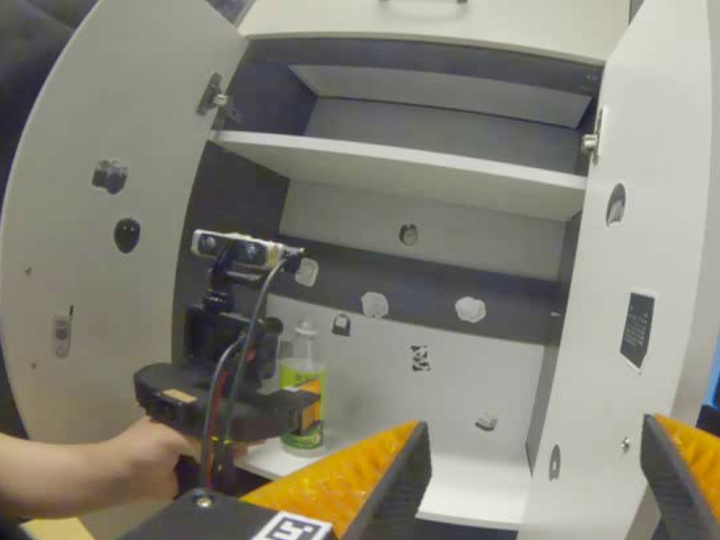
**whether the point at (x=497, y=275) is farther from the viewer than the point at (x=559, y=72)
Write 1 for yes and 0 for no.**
1

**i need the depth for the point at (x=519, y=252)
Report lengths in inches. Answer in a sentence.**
The point at (x=519, y=252) sits about 25.1 inches away.

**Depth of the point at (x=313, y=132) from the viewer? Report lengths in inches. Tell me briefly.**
28.6 inches from the camera.

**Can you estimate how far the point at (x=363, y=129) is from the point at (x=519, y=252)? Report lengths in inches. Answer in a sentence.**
It's about 14.2 inches.

